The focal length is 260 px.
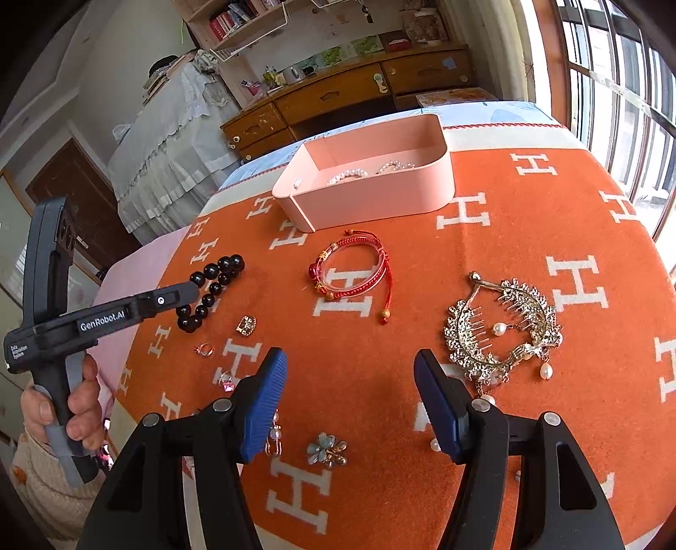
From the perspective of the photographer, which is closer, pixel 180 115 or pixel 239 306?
pixel 239 306

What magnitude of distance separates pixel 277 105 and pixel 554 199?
1.156 meters

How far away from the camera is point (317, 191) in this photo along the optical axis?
211mm

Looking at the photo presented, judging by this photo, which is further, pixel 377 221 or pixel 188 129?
pixel 188 129

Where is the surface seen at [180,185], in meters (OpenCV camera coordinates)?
(-1.018, -0.636, 1.219)

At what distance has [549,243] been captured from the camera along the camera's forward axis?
0.149 m

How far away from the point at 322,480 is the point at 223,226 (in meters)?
0.365

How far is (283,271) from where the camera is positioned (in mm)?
239

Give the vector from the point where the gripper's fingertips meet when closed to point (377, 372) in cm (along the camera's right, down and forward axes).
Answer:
(1.6, 1.3, 2.4)

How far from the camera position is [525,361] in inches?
4.69

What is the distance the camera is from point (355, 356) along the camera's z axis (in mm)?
165

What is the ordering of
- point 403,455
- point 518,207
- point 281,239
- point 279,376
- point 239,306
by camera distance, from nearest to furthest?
point 279,376, point 403,455, point 518,207, point 239,306, point 281,239

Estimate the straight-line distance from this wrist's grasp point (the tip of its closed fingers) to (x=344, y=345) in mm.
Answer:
43

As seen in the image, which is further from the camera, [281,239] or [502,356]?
[281,239]

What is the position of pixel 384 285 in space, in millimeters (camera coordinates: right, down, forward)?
(26, -4, 187)

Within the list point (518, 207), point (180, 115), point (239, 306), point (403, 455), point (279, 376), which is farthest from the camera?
point (180, 115)

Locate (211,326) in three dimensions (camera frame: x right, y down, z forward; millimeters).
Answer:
(-143, 36, 240)

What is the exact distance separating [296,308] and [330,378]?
6.9 centimetres

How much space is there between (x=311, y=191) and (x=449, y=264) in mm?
130

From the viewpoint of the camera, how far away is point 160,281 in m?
0.372

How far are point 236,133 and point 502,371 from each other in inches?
54.80

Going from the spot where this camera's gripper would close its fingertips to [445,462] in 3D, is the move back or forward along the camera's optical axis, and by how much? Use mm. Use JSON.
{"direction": "back", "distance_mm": 21}

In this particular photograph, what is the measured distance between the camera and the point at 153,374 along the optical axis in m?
0.244

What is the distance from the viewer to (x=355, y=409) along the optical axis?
14.5cm

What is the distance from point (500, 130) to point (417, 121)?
0.118 metres

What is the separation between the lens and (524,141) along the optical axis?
0.720 feet

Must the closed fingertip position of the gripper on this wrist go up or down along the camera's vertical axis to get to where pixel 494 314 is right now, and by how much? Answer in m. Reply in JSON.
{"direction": "up", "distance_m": 0.022}
